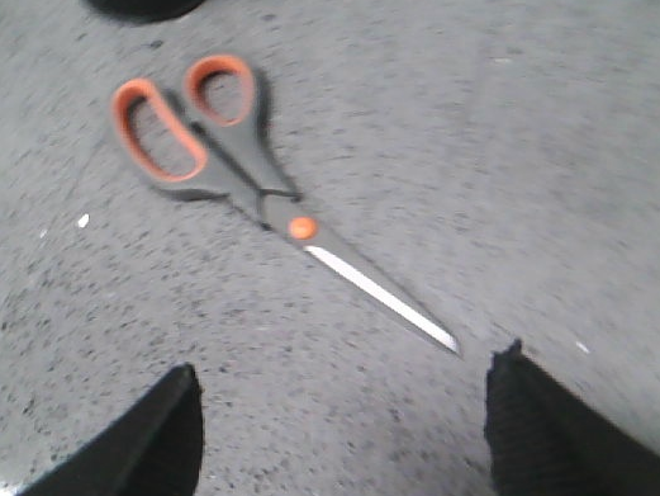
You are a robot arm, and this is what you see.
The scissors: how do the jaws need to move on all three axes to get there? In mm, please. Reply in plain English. To land the fingertips on the scissors, translate the gripper 50 mm left, 1 mm up and 178 mm forward.
